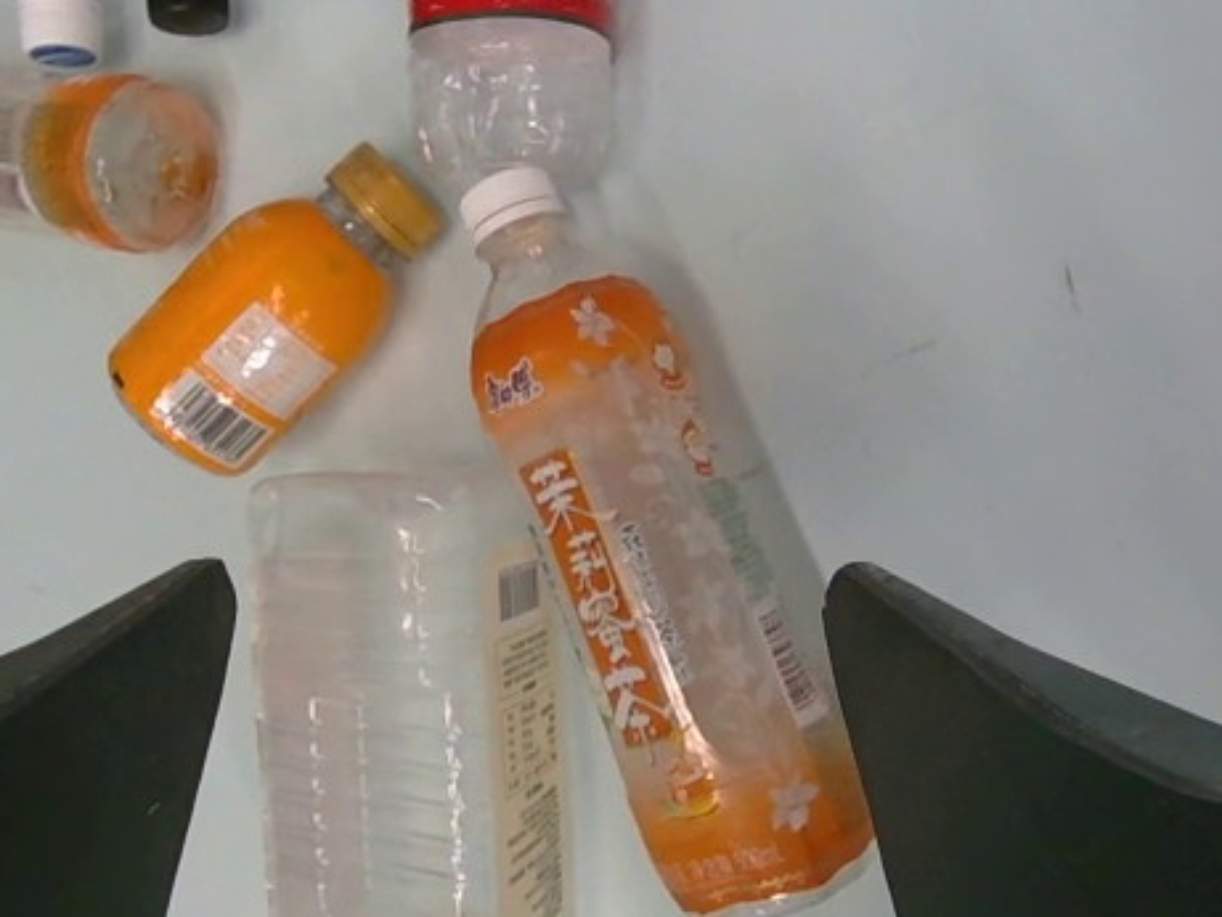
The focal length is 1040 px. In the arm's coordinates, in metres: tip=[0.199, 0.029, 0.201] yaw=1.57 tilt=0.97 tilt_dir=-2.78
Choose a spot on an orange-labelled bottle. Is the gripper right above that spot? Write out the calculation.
Orange-labelled bottle: pixel (94, 157)
Going straight down, the gripper lands at: (817, 513)
Error right in the image ≈ -0.231 m
Error up in the image ≈ 0.122 m
Image right, in the arm's axes = (cos(yaw), sin(yaw)) = (cos(1.57), sin(1.57)) = (0.001, 1.000)
Image up, in the arm's axes = (-sin(yaw), cos(yaw)) = (-1.000, 0.001)
Move = error right × image right + error up × image up = -0.231 × (0.001, 1.000) + 0.122 × (-1.000, 0.001) = (-0.122, -0.231) m
Target = tip + move = (0.199, 0.029) + (-0.122, -0.231) = (0.077, -0.202) m
Distance to move = √((-0.122)² + (-0.231)²) = 0.261 m
Lined up (within 0.02 m)? 0.261 ≥ 0.02, so no
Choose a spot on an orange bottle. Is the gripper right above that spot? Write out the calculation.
Orange bottle: pixel (284, 303)
Going straight down, the gripper lands at: (817, 513)
Error right in the image ≈ -0.152 m
Error up in the image ≈ 0.066 m
Image right, in the arm's axes = (cos(yaw), sin(yaw)) = (cos(1.57), sin(1.57)) = (0.001, 1.000)
Image up, in the arm's axes = (-sin(yaw), cos(yaw)) = (-1.000, 0.001)
Move = error right × image right + error up × image up = -0.152 × (0.001, 1.000) + 0.066 × (-1.000, 0.001) = (-0.066, -0.152) m
Target = tip + move = (0.199, 0.029) + (-0.066, -0.152) = (0.133, -0.123) m
Distance to move = √((-0.066)² + (-0.152)²) = 0.166 m
Lined up (within 0.02 m)? 0.166 ≥ 0.02, so no
